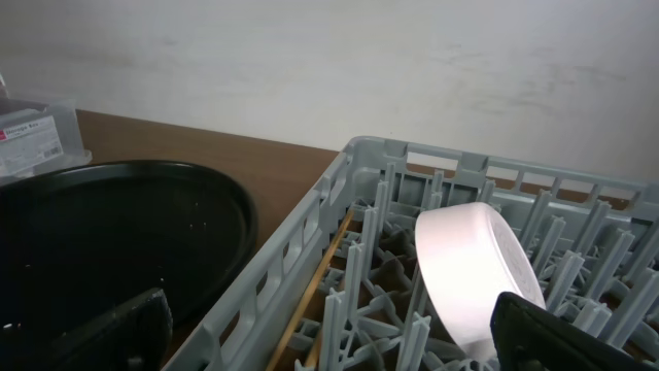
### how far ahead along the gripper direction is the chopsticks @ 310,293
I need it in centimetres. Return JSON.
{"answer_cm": 15.3}

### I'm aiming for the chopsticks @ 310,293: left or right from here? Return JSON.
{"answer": "left"}

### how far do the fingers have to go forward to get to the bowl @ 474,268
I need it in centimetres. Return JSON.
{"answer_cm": 9.7}

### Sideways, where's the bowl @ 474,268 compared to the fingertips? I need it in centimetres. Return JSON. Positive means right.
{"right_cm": 9.2}

